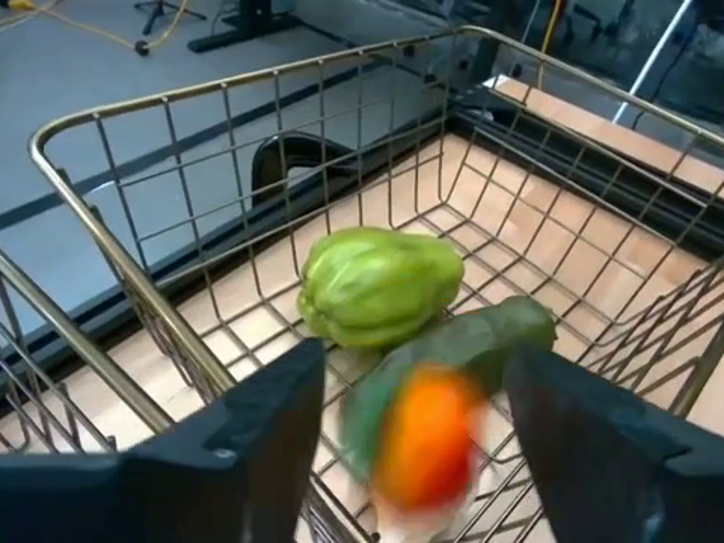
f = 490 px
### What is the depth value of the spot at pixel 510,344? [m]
0.250 meters from the camera.

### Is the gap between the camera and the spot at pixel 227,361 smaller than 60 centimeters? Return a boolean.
true

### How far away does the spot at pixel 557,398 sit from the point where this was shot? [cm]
It's about 8.2 centimeters away.

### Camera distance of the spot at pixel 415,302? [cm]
Approximately 25.6 centimeters.

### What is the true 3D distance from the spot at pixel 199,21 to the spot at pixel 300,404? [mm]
I get 3073 millimeters.

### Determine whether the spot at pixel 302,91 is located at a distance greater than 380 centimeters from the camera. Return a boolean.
false

